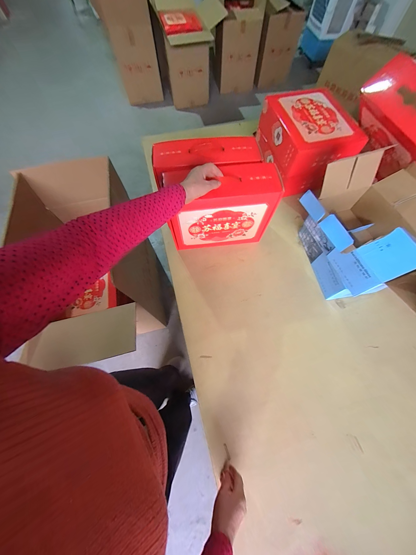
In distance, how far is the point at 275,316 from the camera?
0.67 meters

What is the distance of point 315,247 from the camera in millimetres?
715

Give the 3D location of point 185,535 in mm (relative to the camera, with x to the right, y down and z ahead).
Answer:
(-107, 1215, 930)

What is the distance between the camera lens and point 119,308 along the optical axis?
2.561ft

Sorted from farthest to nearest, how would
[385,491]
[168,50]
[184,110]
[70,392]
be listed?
[184,110], [168,50], [385,491], [70,392]

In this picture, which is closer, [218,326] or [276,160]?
[218,326]

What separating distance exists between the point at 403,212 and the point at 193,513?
152.8cm

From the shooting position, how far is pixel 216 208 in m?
0.57

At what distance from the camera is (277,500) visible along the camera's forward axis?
1.655ft

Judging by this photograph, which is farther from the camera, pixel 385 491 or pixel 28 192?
pixel 28 192

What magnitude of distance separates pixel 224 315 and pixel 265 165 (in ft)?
1.58

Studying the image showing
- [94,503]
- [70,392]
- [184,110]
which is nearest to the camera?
[94,503]

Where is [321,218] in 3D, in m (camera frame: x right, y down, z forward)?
(0.293, -0.152, 0.508)

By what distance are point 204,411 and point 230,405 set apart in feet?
0.26

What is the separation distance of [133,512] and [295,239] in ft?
2.78

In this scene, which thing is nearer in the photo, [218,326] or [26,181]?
[218,326]

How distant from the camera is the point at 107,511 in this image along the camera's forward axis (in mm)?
185

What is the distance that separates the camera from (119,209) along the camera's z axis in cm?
35.9

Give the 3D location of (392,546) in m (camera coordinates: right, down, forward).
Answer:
(0.431, 0.627, 0.460)

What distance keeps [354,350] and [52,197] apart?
54.97 inches

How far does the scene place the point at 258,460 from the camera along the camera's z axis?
541 mm

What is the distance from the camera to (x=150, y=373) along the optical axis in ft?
2.46

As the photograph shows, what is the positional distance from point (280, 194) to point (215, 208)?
0.620ft
